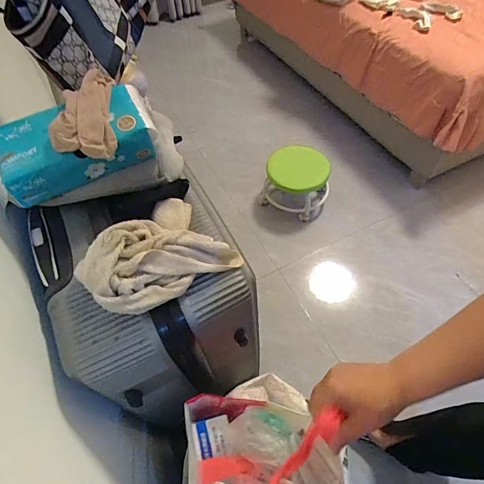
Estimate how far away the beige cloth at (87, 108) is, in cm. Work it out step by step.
Edge pixels: (93, 68), (93, 158)
Physical span ~ 12.8 cm
Span in the image = 158 - 68 = 90 px
Focal length ~ 340 px
Depth = focal length * physical span / span in the image = 340 * 12.8 / 90 = 48.4 cm
